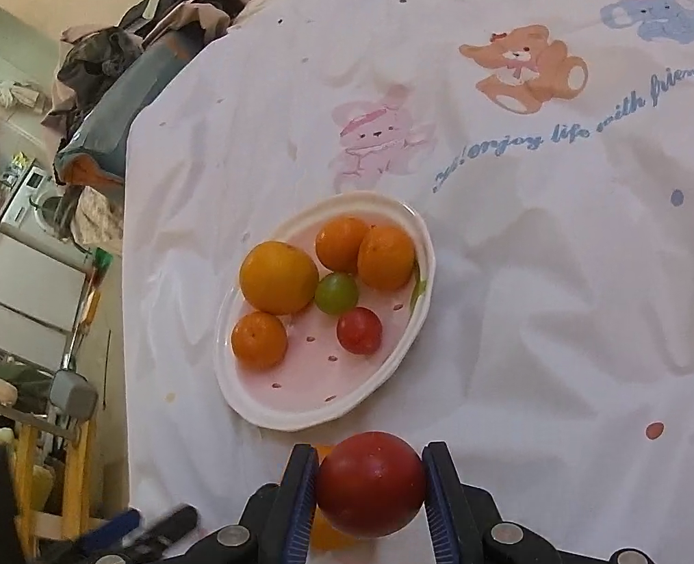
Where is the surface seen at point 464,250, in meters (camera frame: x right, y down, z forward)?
(0.078, -0.023, 0.274)

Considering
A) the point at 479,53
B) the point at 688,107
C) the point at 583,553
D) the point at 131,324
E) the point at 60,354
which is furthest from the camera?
the point at 60,354

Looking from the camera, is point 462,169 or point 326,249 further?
point 326,249

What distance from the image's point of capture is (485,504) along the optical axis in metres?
0.080

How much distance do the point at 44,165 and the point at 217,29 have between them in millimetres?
2397

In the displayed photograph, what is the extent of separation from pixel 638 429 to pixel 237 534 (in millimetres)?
186

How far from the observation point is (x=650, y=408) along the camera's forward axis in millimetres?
161

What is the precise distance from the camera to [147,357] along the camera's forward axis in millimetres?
406

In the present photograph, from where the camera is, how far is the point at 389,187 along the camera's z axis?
0.350 m

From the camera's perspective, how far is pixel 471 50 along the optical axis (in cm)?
36.4

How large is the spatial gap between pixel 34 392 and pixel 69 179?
1941 millimetres

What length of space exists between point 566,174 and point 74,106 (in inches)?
42.00

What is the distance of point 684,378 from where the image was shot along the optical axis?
0.157 m

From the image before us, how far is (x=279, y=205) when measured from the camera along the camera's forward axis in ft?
1.364

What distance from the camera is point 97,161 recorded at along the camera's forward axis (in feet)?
1.697

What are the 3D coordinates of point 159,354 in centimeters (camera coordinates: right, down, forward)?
(-19.0, 6.7, 39.1)

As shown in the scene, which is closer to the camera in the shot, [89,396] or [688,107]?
[688,107]

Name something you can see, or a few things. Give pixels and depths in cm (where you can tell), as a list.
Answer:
- white oval plate (264, 410): 28.5 cm
- loose orange (327, 538)
- white cloth (625, 304): 19.0 cm
- large red fruit (371, 484): 9.2 cm
